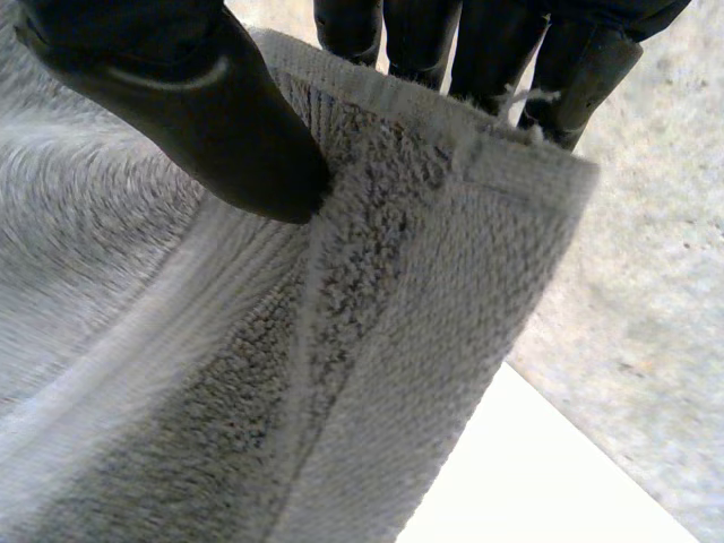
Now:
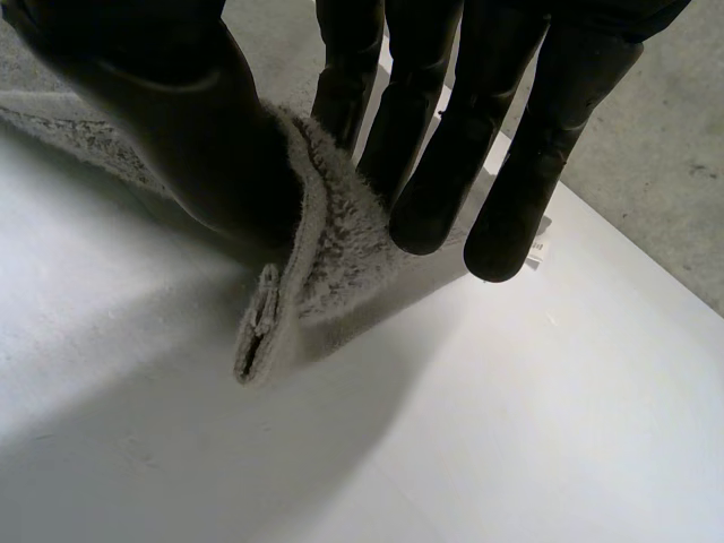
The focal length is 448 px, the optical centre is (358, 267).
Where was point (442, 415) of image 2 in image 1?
out of view
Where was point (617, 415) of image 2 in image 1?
out of view
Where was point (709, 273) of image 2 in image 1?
[648, 465]
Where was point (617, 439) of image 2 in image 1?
out of view
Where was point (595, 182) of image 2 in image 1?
[538, 368]
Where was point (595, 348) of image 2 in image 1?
out of view
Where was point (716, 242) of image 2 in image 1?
[650, 436]
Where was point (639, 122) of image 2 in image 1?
[571, 320]
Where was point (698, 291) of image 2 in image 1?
[640, 482]
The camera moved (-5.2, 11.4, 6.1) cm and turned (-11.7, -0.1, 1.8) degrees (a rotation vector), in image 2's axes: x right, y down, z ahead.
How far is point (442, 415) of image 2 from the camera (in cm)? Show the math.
Match in image 1: out of view, so can't triangulate
Depth ≈ 27.2 cm
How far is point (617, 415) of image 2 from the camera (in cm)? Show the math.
Match in image 1: out of view, so can't triangulate
Depth ≈ 34.2 cm
